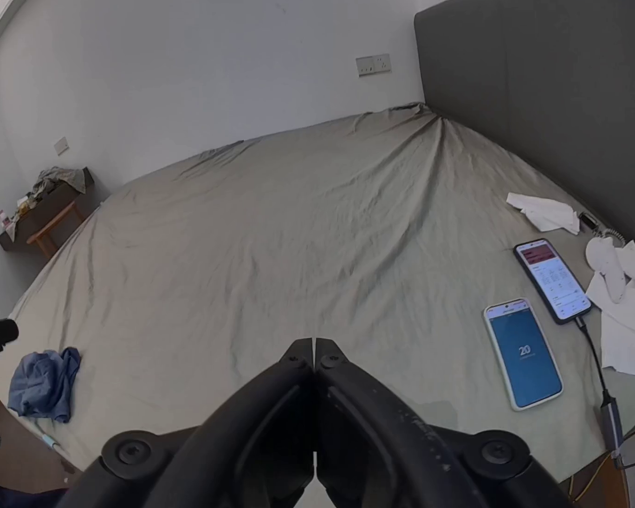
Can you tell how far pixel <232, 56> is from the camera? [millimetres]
1034 millimeters
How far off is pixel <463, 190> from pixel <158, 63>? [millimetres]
1563 millimeters
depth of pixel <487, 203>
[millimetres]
481 millimeters
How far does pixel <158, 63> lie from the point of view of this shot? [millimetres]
1007 millimeters
